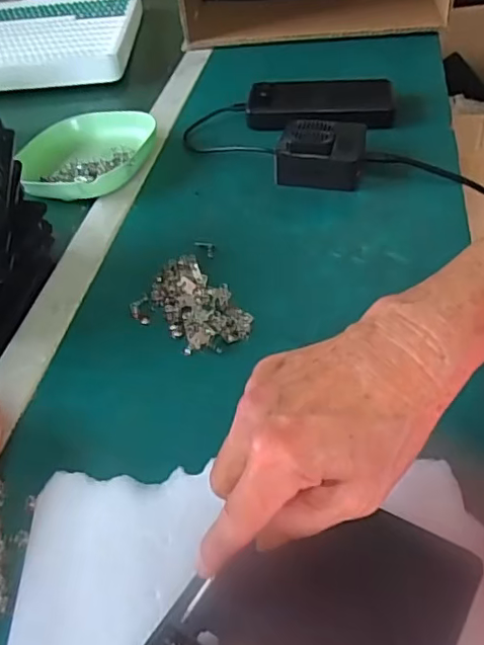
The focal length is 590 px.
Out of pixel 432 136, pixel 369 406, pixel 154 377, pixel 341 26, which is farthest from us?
pixel 341 26

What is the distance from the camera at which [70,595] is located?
0.972ft

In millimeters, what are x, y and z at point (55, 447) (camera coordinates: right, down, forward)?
(-116, 77, 360)

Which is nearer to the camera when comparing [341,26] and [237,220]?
[237,220]

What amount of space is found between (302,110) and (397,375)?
0.44m

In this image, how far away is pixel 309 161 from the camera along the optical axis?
0.54 meters

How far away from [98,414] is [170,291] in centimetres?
11.8

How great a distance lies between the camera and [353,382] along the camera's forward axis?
0.816 feet

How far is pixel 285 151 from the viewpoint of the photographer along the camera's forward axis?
539 mm

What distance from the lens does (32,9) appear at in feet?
3.00

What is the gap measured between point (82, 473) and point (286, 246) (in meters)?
0.25

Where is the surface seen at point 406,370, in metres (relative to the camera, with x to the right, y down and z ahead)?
(0.068, 0.020, 0.249)

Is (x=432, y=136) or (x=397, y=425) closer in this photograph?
(x=397, y=425)

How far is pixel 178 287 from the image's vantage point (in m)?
0.45

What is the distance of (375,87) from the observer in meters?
0.64

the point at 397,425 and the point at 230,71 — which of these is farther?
the point at 230,71

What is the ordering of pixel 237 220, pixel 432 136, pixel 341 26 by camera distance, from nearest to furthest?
pixel 237 220, pixel 432 136, pixel 341 26

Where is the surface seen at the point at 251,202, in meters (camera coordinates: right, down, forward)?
(0.009, -0.111, 0.538)

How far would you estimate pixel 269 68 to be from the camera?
31.32 inches

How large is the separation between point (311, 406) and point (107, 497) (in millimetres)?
150

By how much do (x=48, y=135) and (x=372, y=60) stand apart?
45.4 cm

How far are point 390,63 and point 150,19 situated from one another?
406 millimetres

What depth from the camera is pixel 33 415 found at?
382 mm
